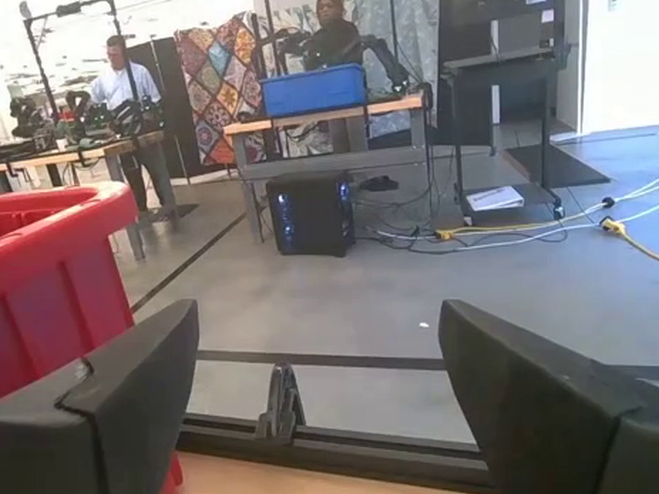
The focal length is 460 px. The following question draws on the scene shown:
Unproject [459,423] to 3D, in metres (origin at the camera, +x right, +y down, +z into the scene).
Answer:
(0.389, 0.537, 1.461)

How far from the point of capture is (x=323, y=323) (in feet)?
6.900

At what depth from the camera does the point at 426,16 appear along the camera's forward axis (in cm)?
353.4

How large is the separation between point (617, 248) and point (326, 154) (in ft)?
5.297

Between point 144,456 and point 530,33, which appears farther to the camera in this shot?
point 530,33

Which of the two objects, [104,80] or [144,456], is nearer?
[144,456]

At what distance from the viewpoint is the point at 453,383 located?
10.4 cm

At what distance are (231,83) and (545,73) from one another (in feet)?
11.731

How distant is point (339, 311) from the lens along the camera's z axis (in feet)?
7.202

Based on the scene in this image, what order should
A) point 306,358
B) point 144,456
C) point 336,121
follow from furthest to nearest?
point 336,121
point 306,358
point 144,456

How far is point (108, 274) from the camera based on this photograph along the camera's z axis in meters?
0.223

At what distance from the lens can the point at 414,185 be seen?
2.994 meters

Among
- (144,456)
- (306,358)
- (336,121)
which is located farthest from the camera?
(336,121)

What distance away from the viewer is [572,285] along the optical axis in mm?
2150

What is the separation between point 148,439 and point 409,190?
118.33 inches

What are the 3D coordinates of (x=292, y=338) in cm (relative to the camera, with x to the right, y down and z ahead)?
(-16.5, 39.5, 202.0)

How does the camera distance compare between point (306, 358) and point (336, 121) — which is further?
point (336, 121)

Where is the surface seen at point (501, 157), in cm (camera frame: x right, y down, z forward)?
(144.4, -76.0, 410.8)

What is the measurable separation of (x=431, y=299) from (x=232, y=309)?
3.203 feet

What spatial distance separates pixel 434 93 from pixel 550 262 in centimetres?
127.3

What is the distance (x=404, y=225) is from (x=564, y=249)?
0.901m

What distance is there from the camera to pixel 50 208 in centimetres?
26.3

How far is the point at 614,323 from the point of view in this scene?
6.068 feet
